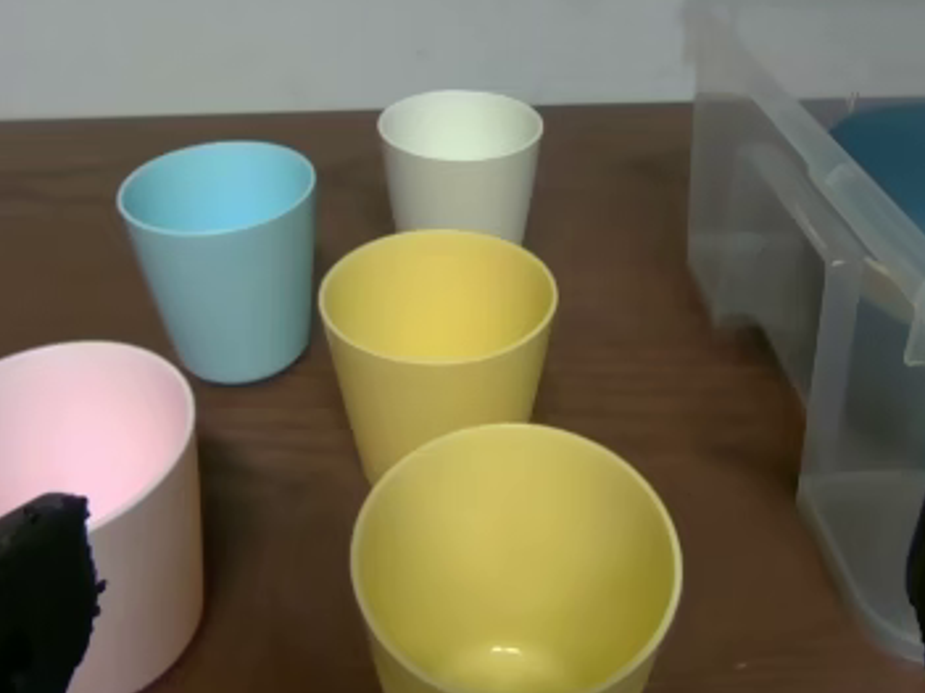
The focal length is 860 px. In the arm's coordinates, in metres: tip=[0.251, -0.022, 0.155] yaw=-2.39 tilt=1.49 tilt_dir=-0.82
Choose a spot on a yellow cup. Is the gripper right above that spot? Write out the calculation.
Yellow cup: pixel (436, 299)
Going straight down, the gripper lands: below the picture
Error right in the picture ≈ -0.014 m
Error up in the picture ≈ 0.196 m
Picture right, in the arm's axes = (cos(yaw), sin(yaw)) = (cos(-2.39), sin(-2.39)) = (-0.731, -0.683)
Picture up, in the arm's axes = (-sin(yaw), cos(yaw)) = (0.683, -0.731)
Move = error right × picture right + error up × picture up = -0.014 × (-0.731, -0.683) + 0.196 × (0.683, -0.731) = (0.144, -0.134) m
New position = tip + move = (0.251, -0.022) + (0.144, -0.134) = (0.395, -0.156) m
Length of the move = √(0.144² + (-0.134)²) = 0.197 m
Lined up (within 0.02 m)? 0.197 ≥ 0.02, so no
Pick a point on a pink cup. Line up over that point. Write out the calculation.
Pink cup: pixel (67, 417)
Going straight down, the gripper lands: below the picture
Error right in the picture ≈ -0.122 m
Error up in the picture ≈ 0.128 m
Picture right, in the arm's axes = (cos(yaw), sin(yaw)) = (cos(-2.39), sin(-2.39)) = (-0.731, -0.683)
Picture up, in the arm's axes = (-sin(yaw), cos(yaw)) = (0.683, -0.731)
Move = error right × picture right + error up × picture up = -0.122 × (-0.731, -0.683) + 0.128 × (0.683, -0.731) = (0.177, -0.010) m
New position = tip + move = (0.251, -0.022) + (0.177, -0.010) = (0.428, -0.032) m
Length of the move = √(0.177² + (-0.010)²) = 0.177 m
Lined up before the move (within 0.02 m)? 0.177 ≥ 0.02, so no
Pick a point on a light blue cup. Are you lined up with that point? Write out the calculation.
Light blue cup: pixel (220, 201)
Going straight down, the gripper lands: below the picture
Error right in the picture ≈ -0.109 m
Error up in the picture ≈ 0.255 m
Picture right, in the arm's axes = (cos(yaw), sin(yaw)) = (cos(-2.39), sin(-2.39)) = (-0.731, -0.683)
Picture up, in the arm's axes = (-sin(yaw), cos(yaw)) = (0.683, -0.731)
Move = error right × picture right + error up × picture up = -0.109 × (-0.731, -0.683) + 0.255 × (0.683, -0.731) = (0.254, -0.112) m
New position = tip + move = (0.251, -0.022) + (0.254, -0.112) = (0.505, -0.134) m
Length of the move = √(0.254² + (-0.112)²) = 0.278 m
Lined up (within 0.02 m)? 0.278 ≥ 0.02, so no
